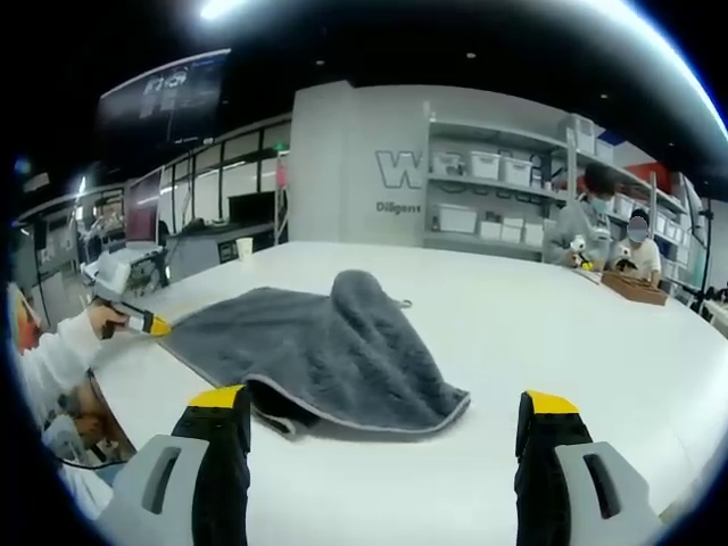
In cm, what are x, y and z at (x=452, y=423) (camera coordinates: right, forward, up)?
(8.0, 21.9, -15.1)

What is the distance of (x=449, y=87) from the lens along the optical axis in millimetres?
2094

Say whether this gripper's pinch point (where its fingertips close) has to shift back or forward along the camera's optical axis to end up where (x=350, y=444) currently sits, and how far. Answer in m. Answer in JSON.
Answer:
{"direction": "forward", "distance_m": 0.068}

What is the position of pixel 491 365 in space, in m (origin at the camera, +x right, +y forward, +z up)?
(0.169, 0.313, -0.121)

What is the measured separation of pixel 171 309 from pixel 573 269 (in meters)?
1.602

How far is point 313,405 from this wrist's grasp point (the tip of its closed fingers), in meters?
0.128

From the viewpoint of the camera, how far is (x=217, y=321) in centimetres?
37.7

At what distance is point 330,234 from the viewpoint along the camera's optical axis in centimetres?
280.8

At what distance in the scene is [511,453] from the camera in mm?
168

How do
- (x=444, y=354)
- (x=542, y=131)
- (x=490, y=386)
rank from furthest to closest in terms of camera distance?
(x=542, y=131)
(x=444, y=354)
(x=490, y=386)

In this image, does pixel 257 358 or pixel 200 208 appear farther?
pixel 200 208

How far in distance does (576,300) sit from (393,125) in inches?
106.32

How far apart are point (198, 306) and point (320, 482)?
1.620 feet

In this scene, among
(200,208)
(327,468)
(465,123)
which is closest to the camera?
(327,468)

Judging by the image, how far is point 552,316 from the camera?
460 mm

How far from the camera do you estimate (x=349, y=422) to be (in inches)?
8.13

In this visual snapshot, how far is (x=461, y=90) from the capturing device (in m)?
2.081

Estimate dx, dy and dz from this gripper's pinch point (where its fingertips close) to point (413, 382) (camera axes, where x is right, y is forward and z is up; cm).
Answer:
(3.0, 13.0, -5.8)

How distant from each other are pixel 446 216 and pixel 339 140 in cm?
152.8

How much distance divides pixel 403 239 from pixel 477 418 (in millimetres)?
2668

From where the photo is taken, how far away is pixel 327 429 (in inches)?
8.32

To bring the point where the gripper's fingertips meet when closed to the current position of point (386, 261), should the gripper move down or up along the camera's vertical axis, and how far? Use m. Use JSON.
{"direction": "up", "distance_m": 0.139}

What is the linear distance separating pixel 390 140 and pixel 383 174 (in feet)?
1.440

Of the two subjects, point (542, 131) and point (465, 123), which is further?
point (542, 131)

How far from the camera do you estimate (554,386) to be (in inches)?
9.87

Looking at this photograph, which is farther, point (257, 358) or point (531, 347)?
point (531, 347)

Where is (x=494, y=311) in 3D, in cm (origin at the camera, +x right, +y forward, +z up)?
(26.2, 49.5, -6.2)
